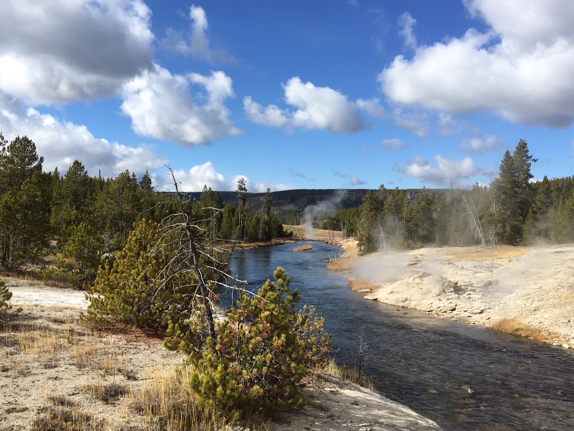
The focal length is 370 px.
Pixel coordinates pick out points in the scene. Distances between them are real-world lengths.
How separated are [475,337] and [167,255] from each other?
16.3 m

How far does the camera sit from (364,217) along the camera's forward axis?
68.3m

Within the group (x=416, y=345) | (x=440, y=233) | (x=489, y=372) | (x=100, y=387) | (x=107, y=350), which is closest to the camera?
(x=100, y=387)

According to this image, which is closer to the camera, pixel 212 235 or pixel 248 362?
pixel 248 362

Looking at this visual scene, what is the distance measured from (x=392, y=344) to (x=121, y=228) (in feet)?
102

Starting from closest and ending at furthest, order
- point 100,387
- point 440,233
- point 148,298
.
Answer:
1. point 100,387
2. point 148,298
3. point 440,233

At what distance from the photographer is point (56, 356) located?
8.54m

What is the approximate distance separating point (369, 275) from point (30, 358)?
34537 mm

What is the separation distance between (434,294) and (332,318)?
970 cm

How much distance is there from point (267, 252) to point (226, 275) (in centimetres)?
6297

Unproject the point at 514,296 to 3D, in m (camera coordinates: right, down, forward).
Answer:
(15.39, 5.53, 25.43)

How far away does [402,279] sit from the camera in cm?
3413

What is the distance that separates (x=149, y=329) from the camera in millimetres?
12226

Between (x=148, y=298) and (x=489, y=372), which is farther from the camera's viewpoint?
(x=489, y=372)

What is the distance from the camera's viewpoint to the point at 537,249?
42800 mm

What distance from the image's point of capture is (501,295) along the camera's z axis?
2621 cm

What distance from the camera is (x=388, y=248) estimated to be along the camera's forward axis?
63.4 m

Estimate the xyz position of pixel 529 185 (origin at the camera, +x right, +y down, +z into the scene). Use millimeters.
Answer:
(34173, -4130, 53480)

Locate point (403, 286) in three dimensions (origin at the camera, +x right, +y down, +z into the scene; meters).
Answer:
(9.14, 5.62, 29.30)

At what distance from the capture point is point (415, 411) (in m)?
10.2

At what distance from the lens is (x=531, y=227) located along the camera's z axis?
57492mm

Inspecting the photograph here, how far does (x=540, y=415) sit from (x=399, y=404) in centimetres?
420

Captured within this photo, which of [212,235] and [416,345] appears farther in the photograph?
[416,345]
